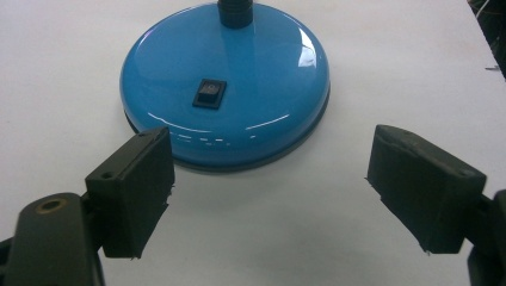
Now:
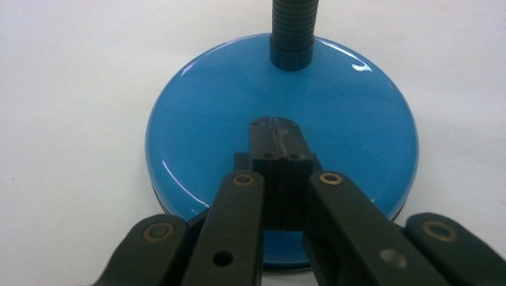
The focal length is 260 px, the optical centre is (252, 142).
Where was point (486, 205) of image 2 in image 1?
[380, 122]
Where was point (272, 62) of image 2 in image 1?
[220, 21]
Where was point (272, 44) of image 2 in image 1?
[219, 6]
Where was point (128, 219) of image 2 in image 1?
[108, 145]
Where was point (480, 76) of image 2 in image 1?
[391, 35]
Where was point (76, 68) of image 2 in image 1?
[56, 36]
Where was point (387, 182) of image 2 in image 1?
[301, 101]
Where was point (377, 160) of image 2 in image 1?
[296, 87]
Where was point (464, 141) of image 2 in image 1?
[372, 81]
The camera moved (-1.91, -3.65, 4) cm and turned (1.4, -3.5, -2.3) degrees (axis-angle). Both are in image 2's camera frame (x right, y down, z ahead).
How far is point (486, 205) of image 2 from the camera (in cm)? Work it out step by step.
Same point in image 1: (380, 122)
Lens distortion: small
Corrected for the turn = (380, 122) rotated by (-1.4, 3.5, 2.3) degrees = (401, 133)
Disparity in x = 401 - 486 = -85 px
Pixels from centre = 401 - 252 = 149 px
Depth = (focal length · move right - pixels from centre · move ahead) / disparity = (260 · (-1.91) - 149 · 4) / (-85) = (-496.6 - 596) / (-85) = -1092.6 / (-85) = 12.9 cm
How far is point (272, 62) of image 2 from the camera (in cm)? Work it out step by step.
Same point in image 1: (220, 21)
Lens distortion: small
Corrected for the turn = (220, 21) rotated by (-1.4, 3.5, 2.3) degrees = (241, 28)
Disparity in y = 28 - 62 = -34 px
Pixels from centre = 28 - 142 = -114 px
Depth = (focal length · move down - pixels from centre · move ahead) / disparity = (260 · (-3.65) - (-114) · 4) / (-34) = (-949 - (-456)) / (-34) = -493 / (-34) = 14.5 cm
